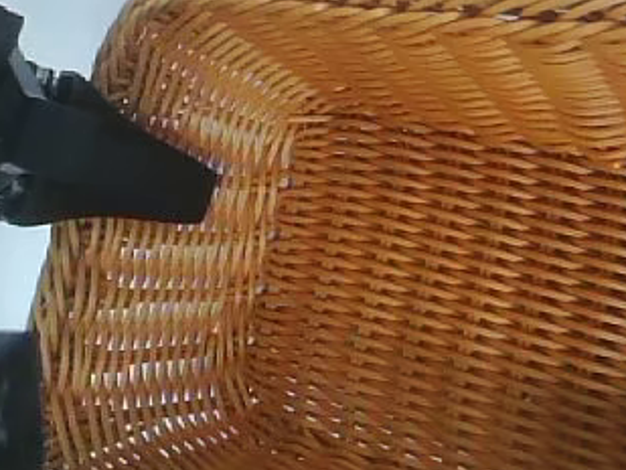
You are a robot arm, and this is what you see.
[INFO] the spot at (x=199, y=404) distance to camera: 39.6 cm
[INFO] distance camera to the spot at (x=7, y=77): 31.8 cm
[INFO] real distance the spot at (x=622, y=383) to the spot at (x=199, y=404): 15.7 cm
[INFO] the spot at (x=622, y=383) range from camera: 32.2 cm
[INFO] proximity winner the spot at (x=175, y=331) vs the spot at (x=258, y=1): The spot at (x=258, y=1)
[INFO] the spot at (x=266, y=128) observed depth: 41.1 cm
